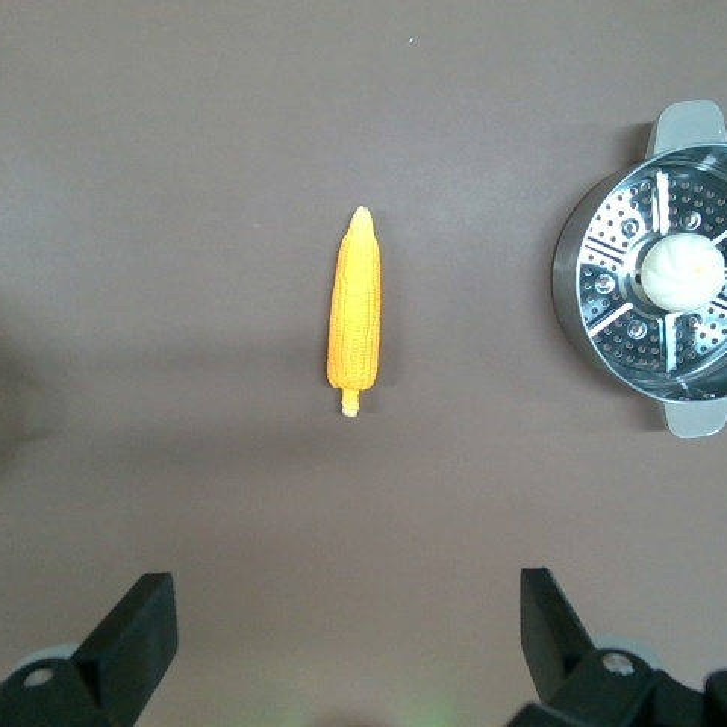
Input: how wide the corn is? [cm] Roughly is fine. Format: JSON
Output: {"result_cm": 5}
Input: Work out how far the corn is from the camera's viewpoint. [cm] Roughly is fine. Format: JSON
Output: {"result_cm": 57}
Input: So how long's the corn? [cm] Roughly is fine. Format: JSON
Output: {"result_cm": 21}
